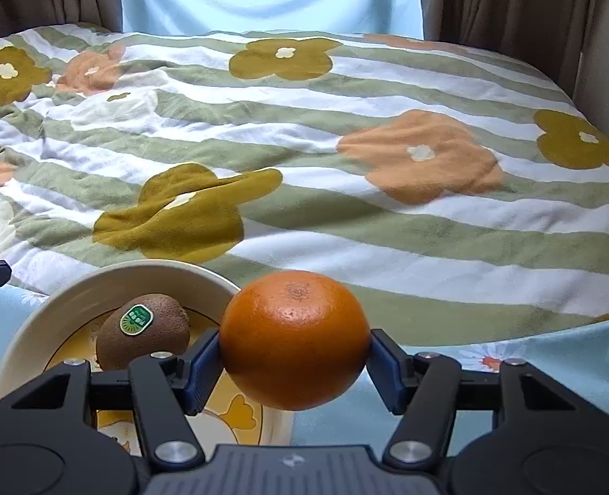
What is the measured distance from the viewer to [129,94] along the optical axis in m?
0.855

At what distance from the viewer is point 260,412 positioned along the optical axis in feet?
0.710

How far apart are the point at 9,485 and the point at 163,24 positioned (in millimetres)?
1636

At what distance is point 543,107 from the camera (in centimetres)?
78.7

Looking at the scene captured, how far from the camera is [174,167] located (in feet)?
2.226

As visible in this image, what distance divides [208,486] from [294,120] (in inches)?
29.37

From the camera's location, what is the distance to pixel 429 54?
90.6 centimetres

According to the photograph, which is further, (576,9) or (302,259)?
(576,9)

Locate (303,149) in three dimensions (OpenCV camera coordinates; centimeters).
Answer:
(-0.2, -17.3, 68.8)

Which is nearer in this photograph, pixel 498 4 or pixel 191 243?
pixel 191 243

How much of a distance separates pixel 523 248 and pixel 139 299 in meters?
0.505

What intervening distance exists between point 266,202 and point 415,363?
1.597 feet

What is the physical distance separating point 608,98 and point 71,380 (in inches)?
49.26

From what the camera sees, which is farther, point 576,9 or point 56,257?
point 576,9

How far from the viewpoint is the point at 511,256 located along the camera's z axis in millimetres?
508

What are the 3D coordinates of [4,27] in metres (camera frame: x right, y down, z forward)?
(-1.197, -0.885, 1.069)

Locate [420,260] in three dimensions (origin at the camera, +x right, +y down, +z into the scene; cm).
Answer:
(15.6, 1.8, 52.1)

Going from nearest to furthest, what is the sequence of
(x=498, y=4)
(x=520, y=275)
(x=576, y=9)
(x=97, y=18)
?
(x=520, y=275) → (x=576, y=9) → (x=498, y=4) → (x=97, y=18)

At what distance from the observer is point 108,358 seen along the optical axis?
8.49 inches

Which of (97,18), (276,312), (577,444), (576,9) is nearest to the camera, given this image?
(577,444)

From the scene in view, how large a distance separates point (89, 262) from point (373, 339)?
1.699 ft

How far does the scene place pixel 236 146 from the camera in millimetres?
702

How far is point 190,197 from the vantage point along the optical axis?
0.594 m
